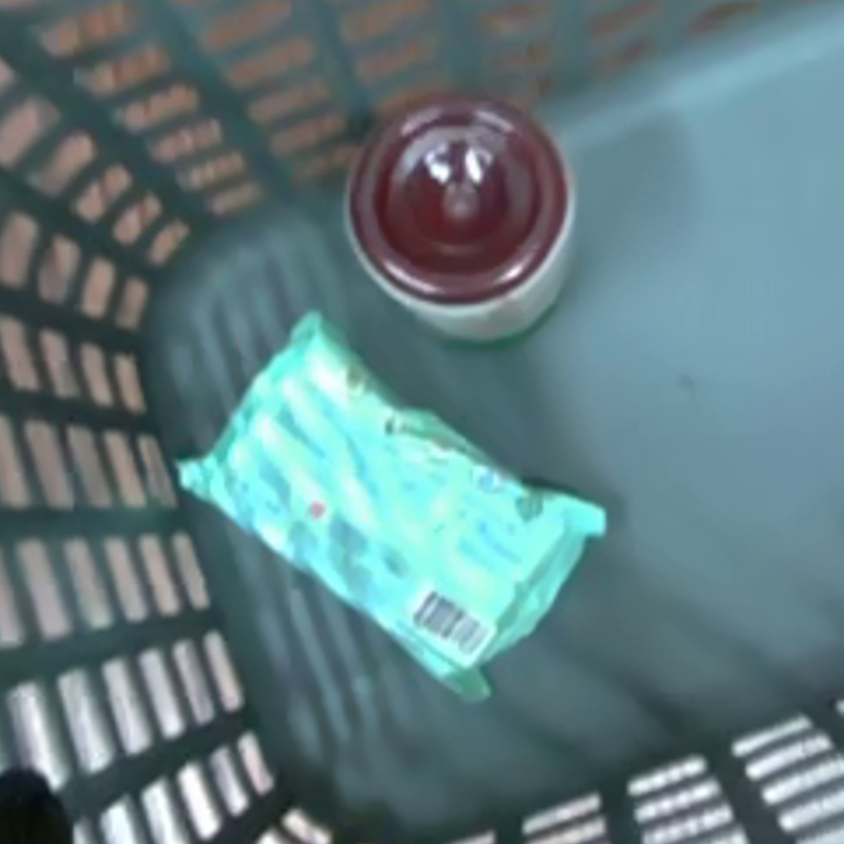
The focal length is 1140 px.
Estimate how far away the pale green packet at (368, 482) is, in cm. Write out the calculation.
Actual span ≈ 12.3 cm
Edge pixels: (248, 393), (543, 612)
Span in the image = √((543 − 248)² + (612 − 393)²) = 367 px
Distance from the camera = focal length × actual span / span in the image = 1140 × 12.3 / 367 = 38.2 cm
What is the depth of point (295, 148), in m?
0.38
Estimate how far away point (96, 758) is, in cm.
28.4
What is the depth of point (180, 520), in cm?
38.9
